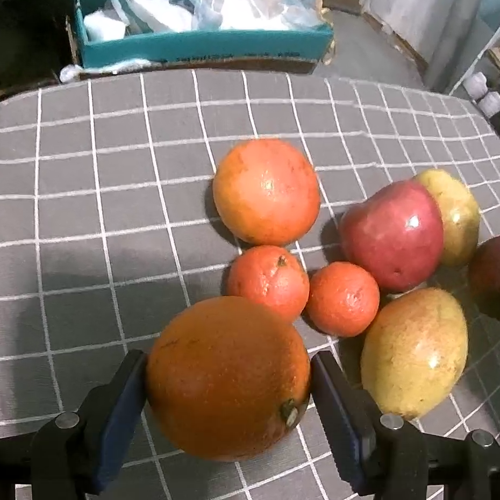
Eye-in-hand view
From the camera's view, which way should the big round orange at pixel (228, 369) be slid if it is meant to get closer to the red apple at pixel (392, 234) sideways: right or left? Right.
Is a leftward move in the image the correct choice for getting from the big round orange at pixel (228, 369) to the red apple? No.
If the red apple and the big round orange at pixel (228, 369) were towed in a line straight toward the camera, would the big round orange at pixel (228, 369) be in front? Yes.
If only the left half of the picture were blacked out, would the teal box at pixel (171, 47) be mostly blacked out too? Yes.
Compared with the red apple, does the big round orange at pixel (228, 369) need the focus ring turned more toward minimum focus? Yes.
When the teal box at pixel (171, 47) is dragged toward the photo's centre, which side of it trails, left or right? Left.
